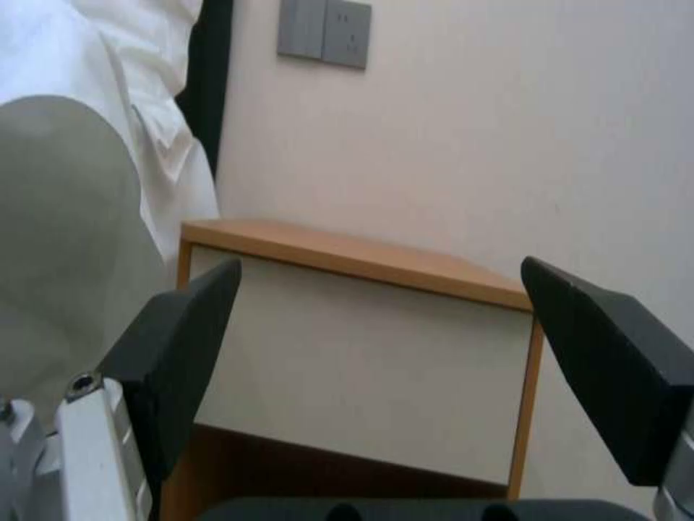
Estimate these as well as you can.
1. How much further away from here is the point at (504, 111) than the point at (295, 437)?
29 cm.
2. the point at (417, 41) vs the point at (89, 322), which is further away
The point at (417, 41).
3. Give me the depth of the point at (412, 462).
38 cm.
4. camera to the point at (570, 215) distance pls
68 cm.
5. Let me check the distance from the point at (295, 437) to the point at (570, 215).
61 cm.
